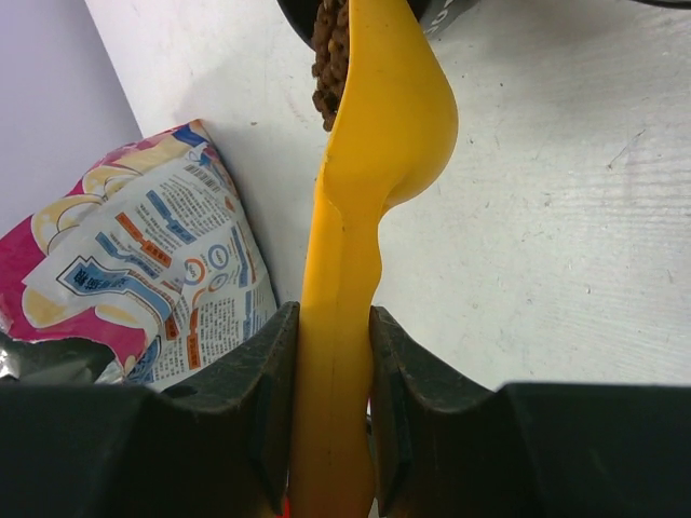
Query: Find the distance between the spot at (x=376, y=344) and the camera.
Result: 0.108 meters
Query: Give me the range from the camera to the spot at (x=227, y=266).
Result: 0.412 meters
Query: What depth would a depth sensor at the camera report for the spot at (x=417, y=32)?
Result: 0.141 meters
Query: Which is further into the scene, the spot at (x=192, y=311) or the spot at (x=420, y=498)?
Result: the spot at (x=192, y=311)
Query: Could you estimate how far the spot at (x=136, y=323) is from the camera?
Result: 0.320 meters
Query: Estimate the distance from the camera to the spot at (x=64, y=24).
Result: 0.677 meters
